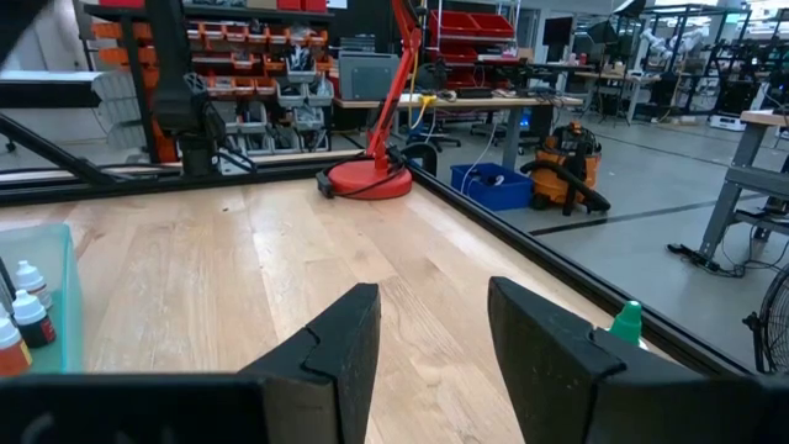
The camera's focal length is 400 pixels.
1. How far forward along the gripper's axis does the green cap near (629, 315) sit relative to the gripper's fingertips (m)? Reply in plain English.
The green cap near (629, 315) lies ahead of the gripper tips, along the gripper axis, by 0.070 meters.
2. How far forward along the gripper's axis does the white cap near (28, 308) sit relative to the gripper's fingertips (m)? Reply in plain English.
The white cap near (28, 308) lies ahead of the gripper tips, along the gripper axis, by 0.164 meters.
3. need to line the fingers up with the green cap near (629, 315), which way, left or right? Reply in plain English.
The green cap near (629, 315) is positioned to the gripper's right.
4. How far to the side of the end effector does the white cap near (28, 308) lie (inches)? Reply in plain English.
Measured left/right from the fingertips, the white cap near (28, 308) sits 11.5 inches to the left.
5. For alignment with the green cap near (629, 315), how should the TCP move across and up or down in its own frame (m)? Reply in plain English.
Aligning the claw with the green cap near (629, 315) in the end effector's frame takes 0.103 meters to the right and 0.054 meters down.
